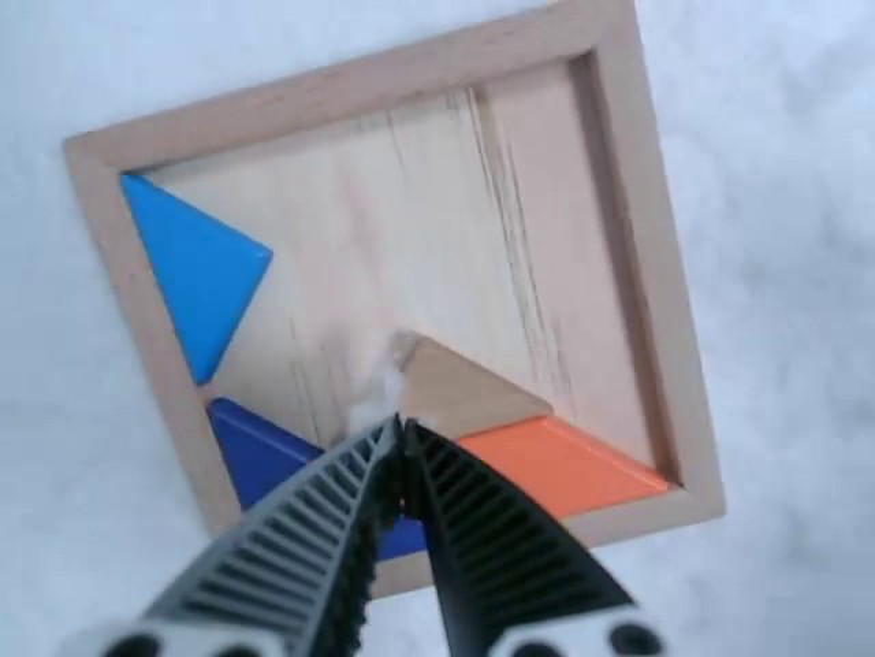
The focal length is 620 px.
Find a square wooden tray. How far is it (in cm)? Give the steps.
Position in the image: (457, 188)
Edge pixels: (147, 373), (677, 250)
Apparent size = sqrt((677 - 147)**2 + (373 - 250)**2) = 544 px
True size ~ 11.2 cm
Depth = focal length * true size / apparent size = 620 * 11.2 / 544 = 12.8 cm
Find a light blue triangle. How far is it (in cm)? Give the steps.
Position in the image: (208, 267)
Edge pixels: (157, 281), (258, 244)
Apparent size = sqrt((258 - 157)**2 + (281 - 244)**2) = 108 px
True size ~ 2.2 cm
Depth = focal length * true size / apparent size = 620 * 2.2 / 108 = 12.6 cm
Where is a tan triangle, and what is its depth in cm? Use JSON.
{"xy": [457, 397], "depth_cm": 13.6}
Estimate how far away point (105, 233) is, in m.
0.126
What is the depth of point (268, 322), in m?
0.133
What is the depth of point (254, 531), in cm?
9.5
